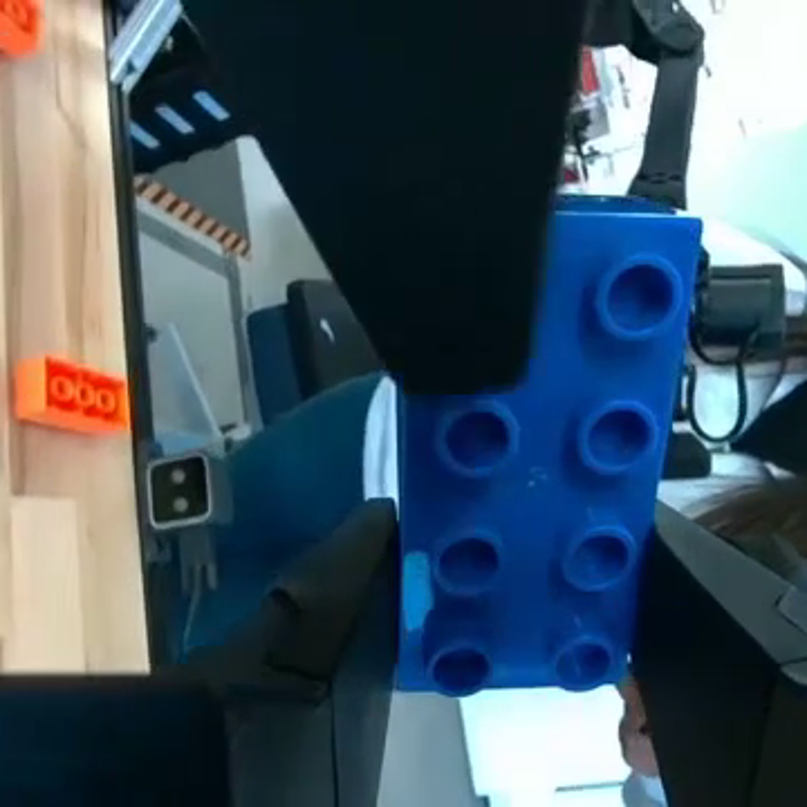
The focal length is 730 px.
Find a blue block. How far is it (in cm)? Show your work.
Location: (532, 460)
Endpoints: (485, 687), (574, 202)
Apparent size = √((574 - 485)² + (687 - 202)²) = 493 px
Actual size ≈ 6.5 cm
Depth = focal length · actual size / apparent size = 730 · 6.5 / 493 = 9.6 cm
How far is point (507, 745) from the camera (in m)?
3.036
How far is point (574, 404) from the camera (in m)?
0.091
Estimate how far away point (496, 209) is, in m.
0.059
